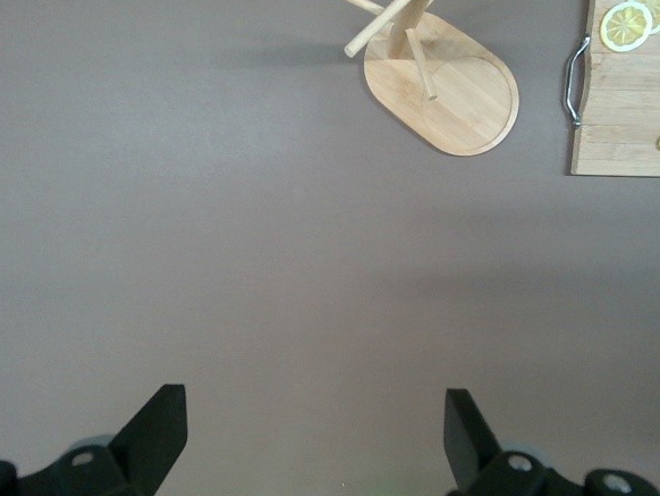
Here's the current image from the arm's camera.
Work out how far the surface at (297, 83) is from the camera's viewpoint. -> 58.2cm
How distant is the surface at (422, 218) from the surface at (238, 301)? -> 28.8cm
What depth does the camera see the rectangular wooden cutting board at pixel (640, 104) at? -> 55.7cm
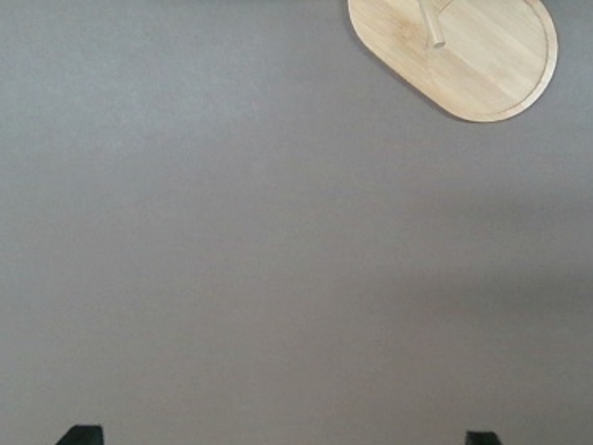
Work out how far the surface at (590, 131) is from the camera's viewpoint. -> 60.2cm
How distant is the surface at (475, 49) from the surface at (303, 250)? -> 26.1cm
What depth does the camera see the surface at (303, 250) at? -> 63.3cm
